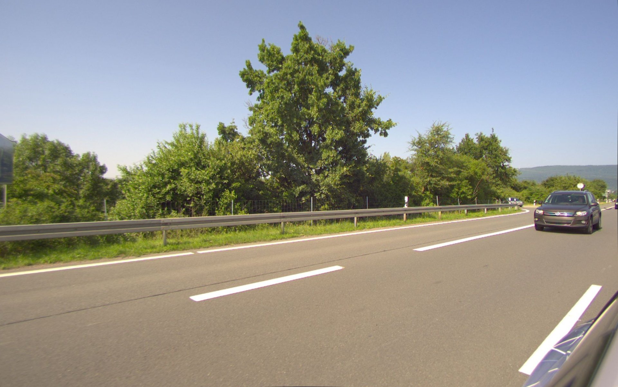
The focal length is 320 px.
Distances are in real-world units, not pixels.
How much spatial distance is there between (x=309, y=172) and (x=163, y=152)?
696 cm

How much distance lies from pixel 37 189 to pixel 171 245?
656 cm

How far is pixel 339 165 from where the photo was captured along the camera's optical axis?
15.1 m

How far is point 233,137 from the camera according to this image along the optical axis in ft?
49.4

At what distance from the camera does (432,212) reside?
21405 mm

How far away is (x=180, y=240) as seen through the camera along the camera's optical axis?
9.22 m

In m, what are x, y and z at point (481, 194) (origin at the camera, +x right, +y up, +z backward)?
(16.82, -0.42, -30.38)

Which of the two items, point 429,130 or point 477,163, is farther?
point 477,163

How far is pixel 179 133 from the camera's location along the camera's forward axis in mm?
14616

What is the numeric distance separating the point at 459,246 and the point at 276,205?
9.73 metres

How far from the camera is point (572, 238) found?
1045 centimetres

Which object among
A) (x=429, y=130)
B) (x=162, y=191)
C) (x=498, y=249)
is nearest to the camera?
(x=498, y=249)

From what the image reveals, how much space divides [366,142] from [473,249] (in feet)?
30.3

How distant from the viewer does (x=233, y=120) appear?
1529 centimetres

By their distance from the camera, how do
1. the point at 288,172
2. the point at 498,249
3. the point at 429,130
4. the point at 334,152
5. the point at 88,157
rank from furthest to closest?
the point at 429,130, the point at 88,157, the point at 288,172, the point at 334,152, the point at 498,249

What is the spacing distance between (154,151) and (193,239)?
5343 millimetres

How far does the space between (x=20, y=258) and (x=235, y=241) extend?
4912 millimetres

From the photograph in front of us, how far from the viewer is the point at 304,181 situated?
16466 mm

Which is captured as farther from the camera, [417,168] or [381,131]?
[417,168]

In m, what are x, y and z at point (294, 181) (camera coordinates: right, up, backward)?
(-0.54, 0.43, -16.62)

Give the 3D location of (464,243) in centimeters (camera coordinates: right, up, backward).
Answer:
(467, -151, -935)

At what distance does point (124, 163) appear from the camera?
12845 millimetres

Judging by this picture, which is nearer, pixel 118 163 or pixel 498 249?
pixel 498 249
